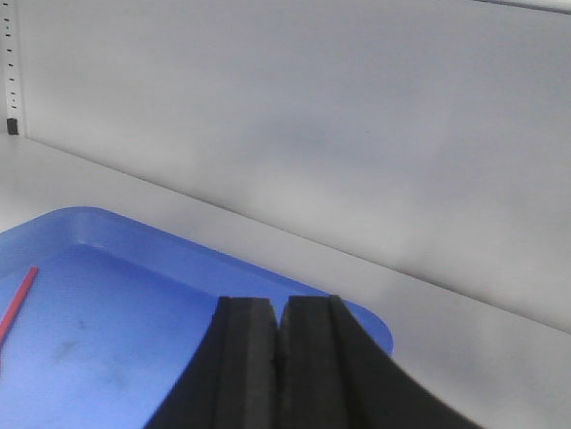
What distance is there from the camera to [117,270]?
424 mm

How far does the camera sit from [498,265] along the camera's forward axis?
0.471m

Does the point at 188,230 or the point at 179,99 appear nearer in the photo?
the point at 188,230

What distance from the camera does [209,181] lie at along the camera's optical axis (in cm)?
58.6

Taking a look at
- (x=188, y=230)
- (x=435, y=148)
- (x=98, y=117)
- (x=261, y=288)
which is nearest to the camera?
(x=261, y=288)

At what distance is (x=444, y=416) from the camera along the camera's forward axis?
7.4 cm

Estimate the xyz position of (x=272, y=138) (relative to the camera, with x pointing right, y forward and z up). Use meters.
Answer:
(-0.014, 0.528, 0.084)

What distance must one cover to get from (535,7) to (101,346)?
414 mm

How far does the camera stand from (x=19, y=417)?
0.283 m

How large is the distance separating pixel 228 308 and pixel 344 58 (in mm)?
405

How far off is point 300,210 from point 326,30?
194mm

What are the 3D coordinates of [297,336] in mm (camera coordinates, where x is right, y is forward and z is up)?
(2, 95, -24)

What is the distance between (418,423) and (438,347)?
35.9 cm

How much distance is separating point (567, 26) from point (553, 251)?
19.4 centimetres

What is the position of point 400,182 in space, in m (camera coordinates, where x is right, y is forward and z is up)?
(0.115, 0.484, 0.032)

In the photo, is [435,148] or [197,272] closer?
[197,272]

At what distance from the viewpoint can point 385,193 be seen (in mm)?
494

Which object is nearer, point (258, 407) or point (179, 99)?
point (258, 407)

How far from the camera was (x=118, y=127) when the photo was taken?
618 mm

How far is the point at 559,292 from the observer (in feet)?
1.496

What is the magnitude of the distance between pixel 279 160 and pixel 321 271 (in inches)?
5.34

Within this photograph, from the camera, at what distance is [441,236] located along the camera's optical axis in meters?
0.485

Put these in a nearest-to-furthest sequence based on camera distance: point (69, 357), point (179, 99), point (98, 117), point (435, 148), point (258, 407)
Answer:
point (258, 407) < point (69, 357) < point (435, 148) < point (179, 99) < point (98, 117)
